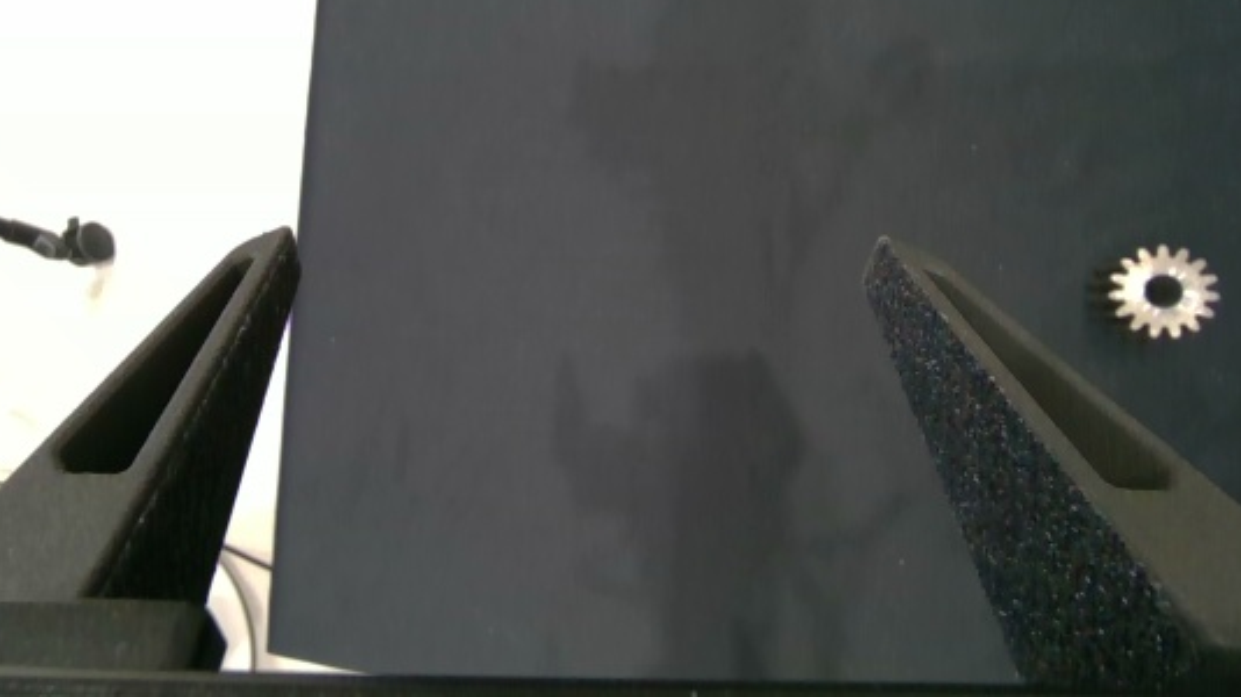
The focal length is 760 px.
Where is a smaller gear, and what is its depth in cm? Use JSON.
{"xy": [1163, 291], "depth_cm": 34.6}
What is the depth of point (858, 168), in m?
0.40
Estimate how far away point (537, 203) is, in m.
0.44
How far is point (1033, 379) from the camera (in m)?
0.10
